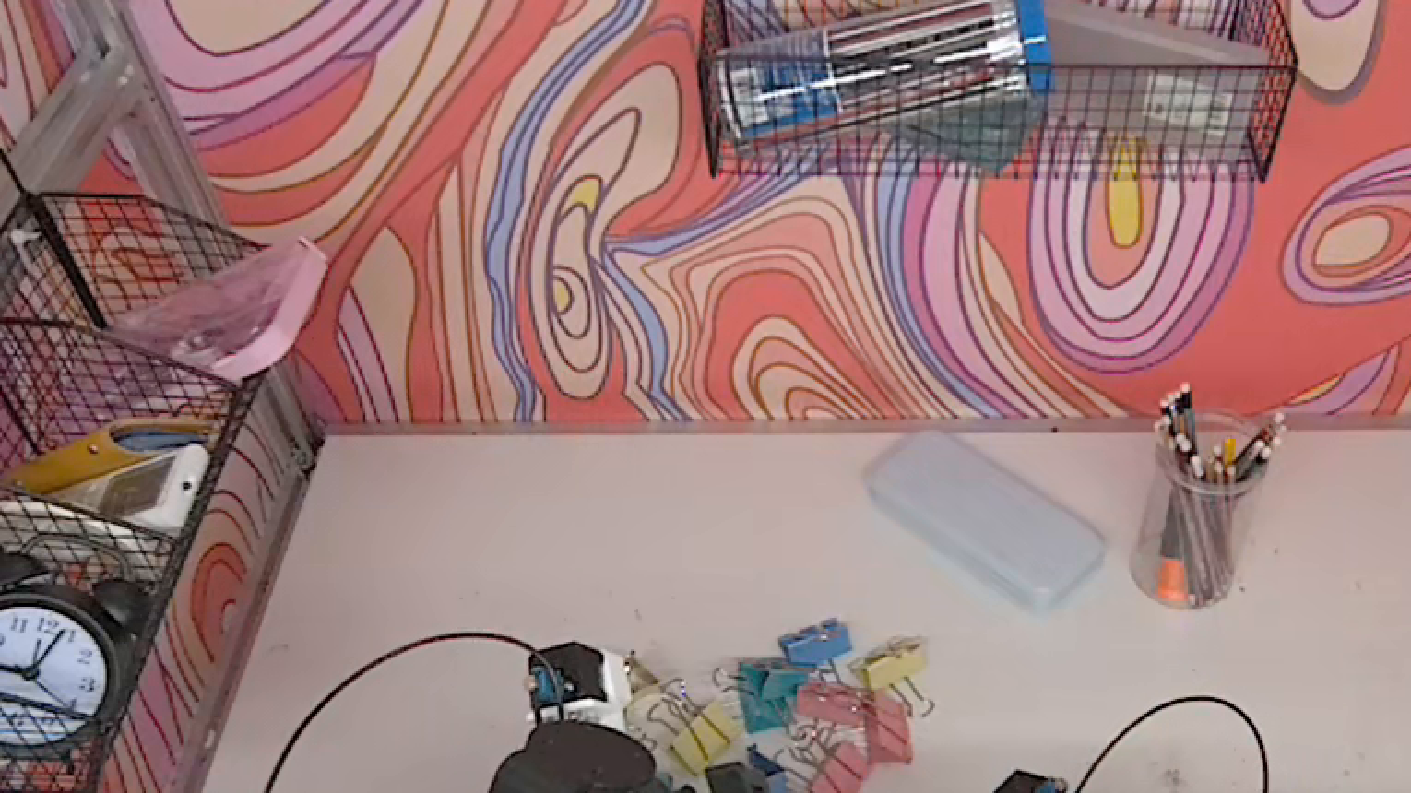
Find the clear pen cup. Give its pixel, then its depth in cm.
(1209, 469), 97.4 cm
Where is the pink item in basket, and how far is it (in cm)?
(235, 321), 78.5 cm
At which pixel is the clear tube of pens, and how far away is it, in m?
(996, 45), 0.794 m
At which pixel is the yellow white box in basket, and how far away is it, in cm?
(154, 473), 75.5 cm
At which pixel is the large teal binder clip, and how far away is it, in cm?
(768, 694), 101.5 cm
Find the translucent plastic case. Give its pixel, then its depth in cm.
(995, 522), 113.8 cm
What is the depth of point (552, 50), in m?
0.992
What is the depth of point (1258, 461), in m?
0.989
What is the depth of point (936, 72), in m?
0.802
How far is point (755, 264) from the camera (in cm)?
113.3
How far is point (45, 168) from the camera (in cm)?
85.6
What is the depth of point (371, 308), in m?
1.160
